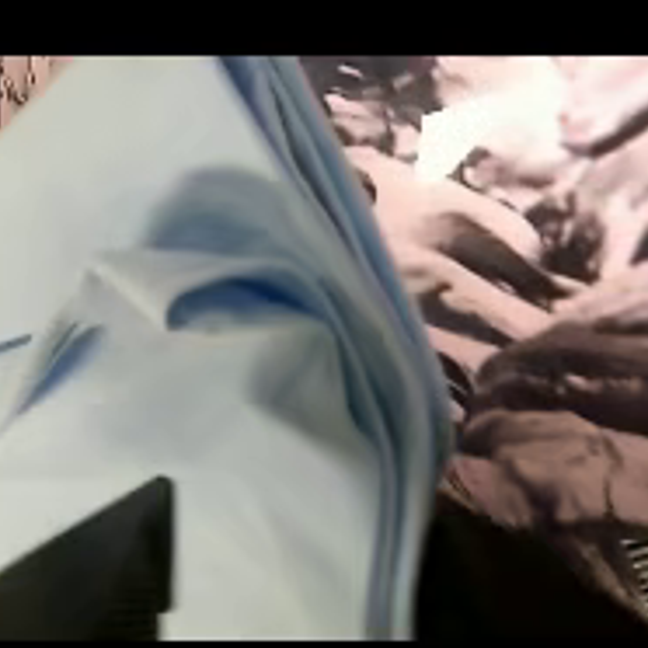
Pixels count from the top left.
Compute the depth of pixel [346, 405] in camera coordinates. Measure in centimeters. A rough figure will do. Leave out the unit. 18
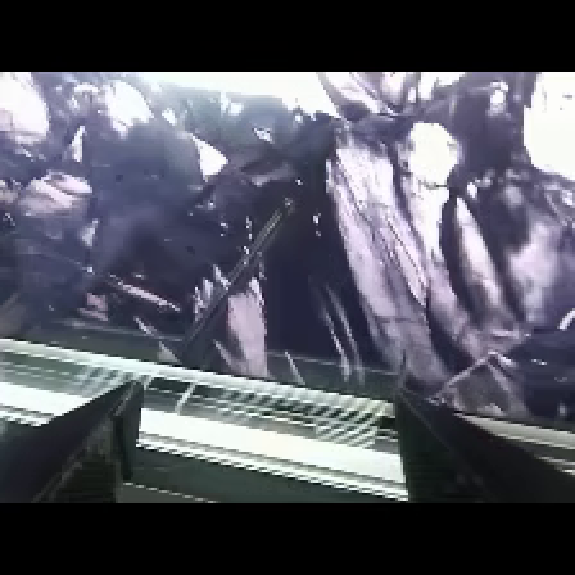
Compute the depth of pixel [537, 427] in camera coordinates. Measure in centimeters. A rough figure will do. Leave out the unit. 38
